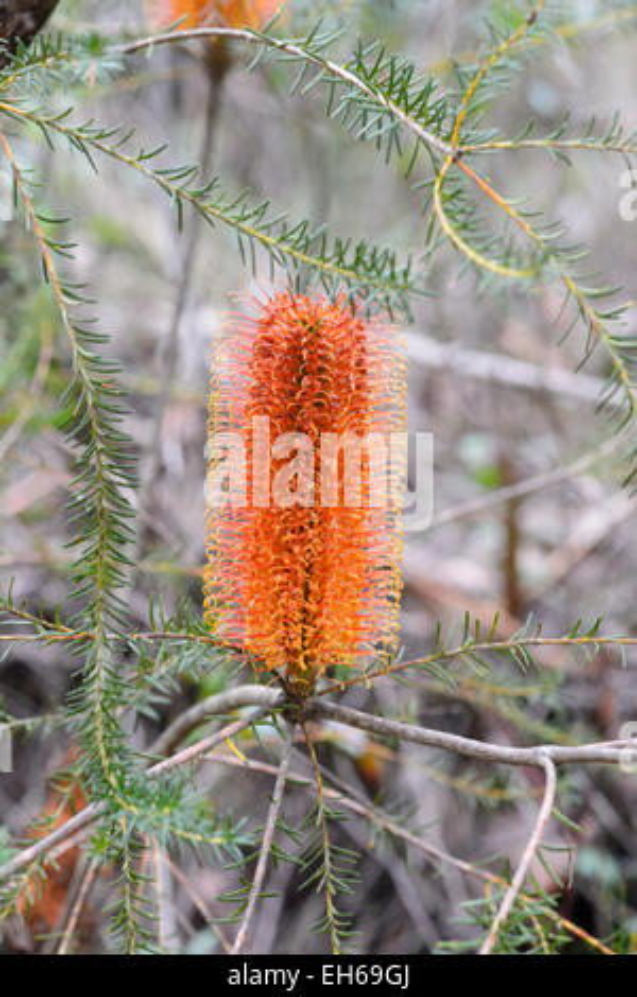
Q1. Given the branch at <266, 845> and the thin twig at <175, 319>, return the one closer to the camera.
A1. branch

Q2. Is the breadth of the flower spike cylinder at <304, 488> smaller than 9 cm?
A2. yes

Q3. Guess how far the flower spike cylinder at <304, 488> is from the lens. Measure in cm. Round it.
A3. 45

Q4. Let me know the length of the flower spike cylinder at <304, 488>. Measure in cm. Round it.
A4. 14

